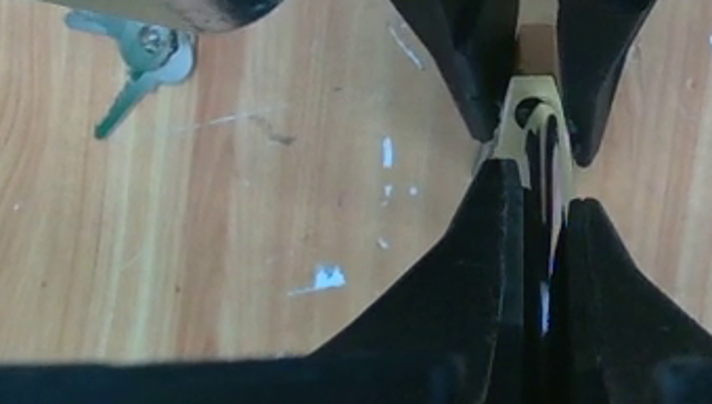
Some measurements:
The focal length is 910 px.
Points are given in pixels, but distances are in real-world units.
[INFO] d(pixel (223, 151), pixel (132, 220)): 1.4 inches.
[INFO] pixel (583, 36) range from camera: 6.5 inches.
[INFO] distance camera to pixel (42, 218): 12.1 inches.
